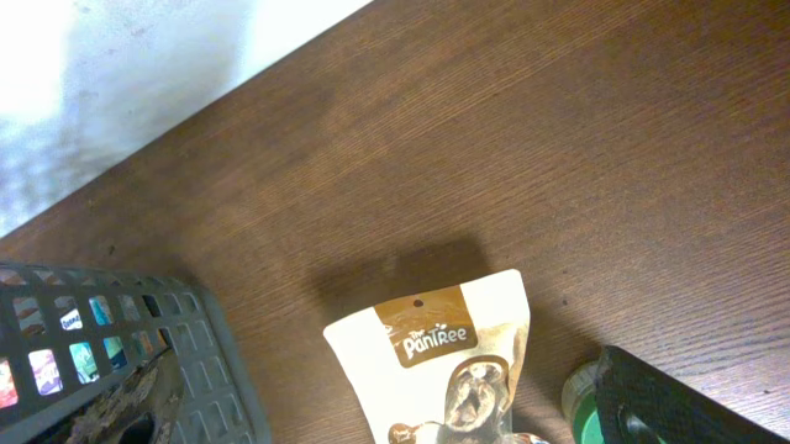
With respect to the gripper, is the dark grey slotted plastic basket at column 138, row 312 located on the left or on the right?
a. left
b. right
a
